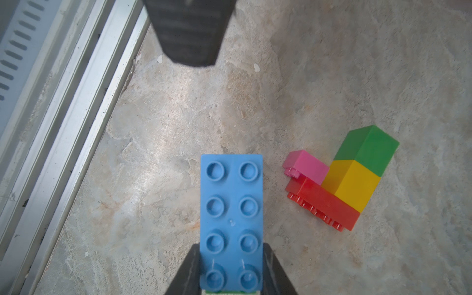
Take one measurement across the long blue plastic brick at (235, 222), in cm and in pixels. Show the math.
True size ~ 3.2 cm
Edges: (200, 222), (262, 223)
Size in pixels = sqrt((262 - 200)**2 + (223 - 222)**2) = 62 px
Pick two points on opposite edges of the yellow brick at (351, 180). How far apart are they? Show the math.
True size ~ 3.8 cm
Edges: (339, 198), (362, 165)
Size in pixels = sqrt((362 - 339)**2 + (198 - 165)**2) = 40 px
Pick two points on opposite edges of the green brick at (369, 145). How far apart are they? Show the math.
True size ~ 3.7 cm
Edges: (360, 163), (379, 128)
Size in pixels = sqrt((379 - 360)**2 + (163 - 128)**2) = 40 px
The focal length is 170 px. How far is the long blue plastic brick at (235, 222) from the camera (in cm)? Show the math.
Depth = focal length * true size / size in pixels = 170 * 3.2 / 62 = 8.8 cm
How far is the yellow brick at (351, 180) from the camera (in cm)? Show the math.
Depth = focal length * true size / size in pixels = 170 * 3.8 / 40 = 16.1 cm
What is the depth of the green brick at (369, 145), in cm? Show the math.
Depth = focal length * true size / size in pixels = 170 * 3.7 / 40 = 15.7 cm
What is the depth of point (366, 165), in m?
0.16
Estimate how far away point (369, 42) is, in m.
0.21
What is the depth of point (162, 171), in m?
0.19
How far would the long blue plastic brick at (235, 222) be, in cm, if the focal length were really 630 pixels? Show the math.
Depth = focal length * true size / size in pixels = 630 * 3.2 / 62 = 32.5 cm
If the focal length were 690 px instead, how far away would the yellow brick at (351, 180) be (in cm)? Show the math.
Depth = focal length * true size / size in pixels = 690 * 3.8 / 40 = 65.5 cm
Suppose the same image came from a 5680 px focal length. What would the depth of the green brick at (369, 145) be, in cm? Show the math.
Depth = focal length * true size / size in pixels = 5680 * 3.7 / 40 = 525.4 cm
